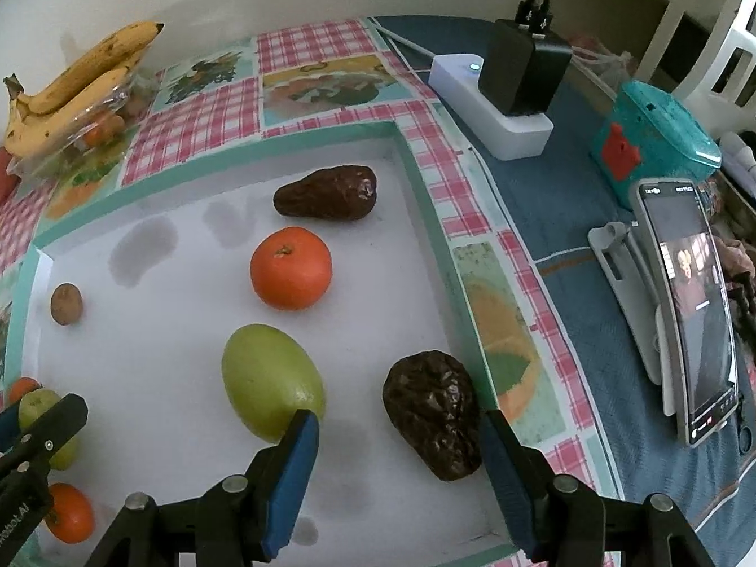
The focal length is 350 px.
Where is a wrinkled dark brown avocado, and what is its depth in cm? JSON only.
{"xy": [429, 392], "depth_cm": 12.6}
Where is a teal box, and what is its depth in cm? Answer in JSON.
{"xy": [649, 135], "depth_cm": 15.9}
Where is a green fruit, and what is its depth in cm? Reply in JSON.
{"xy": [272, 379], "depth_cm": 12.1}
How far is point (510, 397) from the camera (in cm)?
16.2
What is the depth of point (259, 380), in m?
0.120
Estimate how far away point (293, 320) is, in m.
0.165
